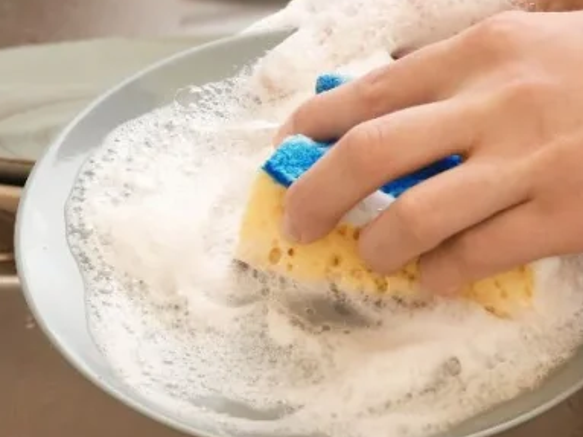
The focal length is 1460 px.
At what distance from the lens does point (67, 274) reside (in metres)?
0.58

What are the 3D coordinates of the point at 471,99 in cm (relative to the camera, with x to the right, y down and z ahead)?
(6, -4, 50)

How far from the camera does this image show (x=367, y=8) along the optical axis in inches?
26.1

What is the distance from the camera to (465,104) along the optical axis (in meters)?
0.50

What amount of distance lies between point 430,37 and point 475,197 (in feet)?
0.64

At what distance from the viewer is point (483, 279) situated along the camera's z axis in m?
0.53

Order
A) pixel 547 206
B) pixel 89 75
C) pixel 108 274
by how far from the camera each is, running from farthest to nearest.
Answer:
pixel 89 75
pixel 108 274
pixel 547 206

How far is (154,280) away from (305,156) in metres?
0.09

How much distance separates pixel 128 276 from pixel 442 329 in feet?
0.43

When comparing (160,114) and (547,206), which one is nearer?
(547,206)

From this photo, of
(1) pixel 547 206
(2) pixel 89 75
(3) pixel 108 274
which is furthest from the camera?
(2) pixel 89 75

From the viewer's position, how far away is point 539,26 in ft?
1.66

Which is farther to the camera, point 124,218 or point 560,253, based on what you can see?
point 124,218

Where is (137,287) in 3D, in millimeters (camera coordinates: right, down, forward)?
(-62, 28, 589)

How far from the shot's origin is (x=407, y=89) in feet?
1.74

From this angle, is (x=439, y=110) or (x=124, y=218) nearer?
(x=439, y=110)

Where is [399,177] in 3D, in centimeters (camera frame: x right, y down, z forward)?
(4, -1, 51)

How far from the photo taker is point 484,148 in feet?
1.61

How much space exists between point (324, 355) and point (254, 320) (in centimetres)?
3

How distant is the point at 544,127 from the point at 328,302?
141 millimetres

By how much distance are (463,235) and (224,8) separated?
0.78 metres

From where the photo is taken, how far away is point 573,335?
0.54m

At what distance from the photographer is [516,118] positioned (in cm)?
49
